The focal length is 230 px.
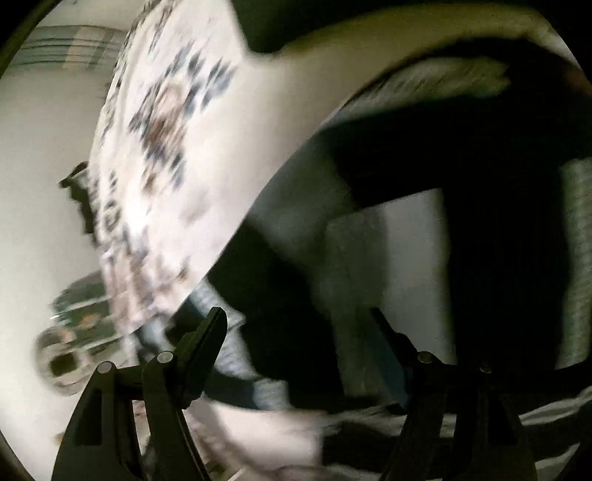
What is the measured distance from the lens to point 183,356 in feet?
0.229

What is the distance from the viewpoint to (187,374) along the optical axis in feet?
0.206
